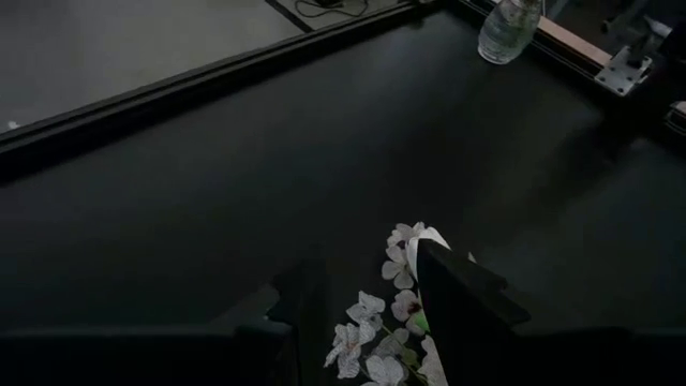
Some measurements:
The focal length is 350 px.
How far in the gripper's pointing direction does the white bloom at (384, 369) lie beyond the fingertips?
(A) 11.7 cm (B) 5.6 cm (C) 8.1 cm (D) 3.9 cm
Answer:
C
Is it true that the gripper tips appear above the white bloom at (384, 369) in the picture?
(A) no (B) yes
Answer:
B
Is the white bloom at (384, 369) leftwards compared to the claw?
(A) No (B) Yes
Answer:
A
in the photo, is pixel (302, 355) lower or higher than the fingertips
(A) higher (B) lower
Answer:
B
